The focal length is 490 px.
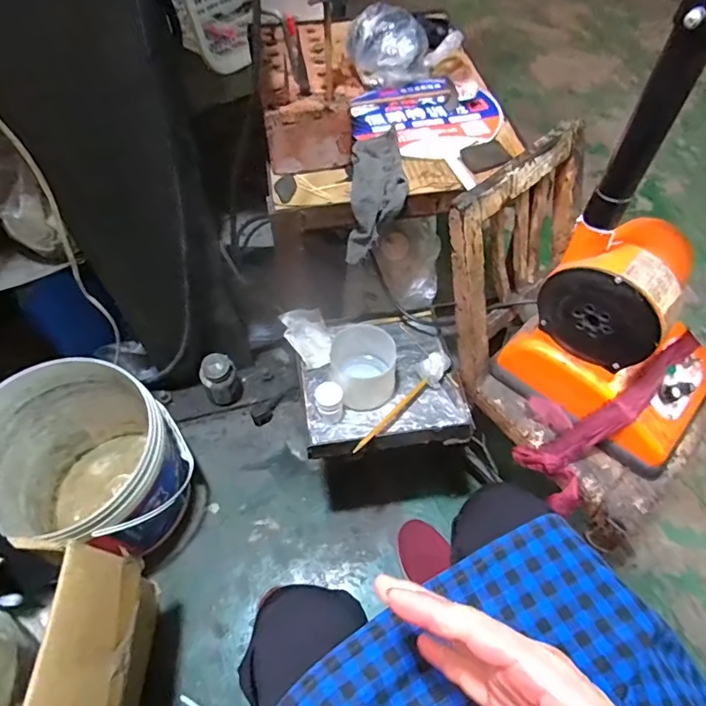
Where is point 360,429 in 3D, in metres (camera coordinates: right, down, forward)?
(0.011, 0.105, 0.662)

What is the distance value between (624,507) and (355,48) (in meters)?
0.77

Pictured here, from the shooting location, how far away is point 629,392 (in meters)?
0.57

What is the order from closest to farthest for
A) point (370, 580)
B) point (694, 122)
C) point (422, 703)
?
point (422, 703) < point (370, 580) < point (694, 122)

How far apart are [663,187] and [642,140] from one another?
139.9cm

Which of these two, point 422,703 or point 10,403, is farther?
point 10,403

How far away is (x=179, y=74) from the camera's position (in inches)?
21.04

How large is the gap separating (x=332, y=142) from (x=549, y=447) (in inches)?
19.18

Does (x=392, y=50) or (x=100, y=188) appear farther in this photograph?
(x=392, y=50)

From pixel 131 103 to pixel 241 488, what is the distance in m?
0.64

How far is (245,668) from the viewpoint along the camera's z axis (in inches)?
14.73

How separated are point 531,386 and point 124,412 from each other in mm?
782

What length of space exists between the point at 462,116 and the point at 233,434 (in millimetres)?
696

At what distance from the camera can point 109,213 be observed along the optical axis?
0.64 meters

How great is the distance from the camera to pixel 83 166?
578 mm

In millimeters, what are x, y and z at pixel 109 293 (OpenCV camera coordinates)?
(-376, -93, 749)

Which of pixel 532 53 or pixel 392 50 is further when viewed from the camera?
pixel 532 53

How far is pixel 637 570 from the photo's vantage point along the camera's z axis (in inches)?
32.73

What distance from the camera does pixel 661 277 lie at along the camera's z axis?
493 mm

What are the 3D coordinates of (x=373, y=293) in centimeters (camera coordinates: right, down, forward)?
(3.6, -10.4, 84.0)

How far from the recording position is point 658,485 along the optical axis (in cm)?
60.3

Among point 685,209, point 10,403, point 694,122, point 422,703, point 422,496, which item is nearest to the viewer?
point 422,703

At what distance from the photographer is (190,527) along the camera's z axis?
866 mm
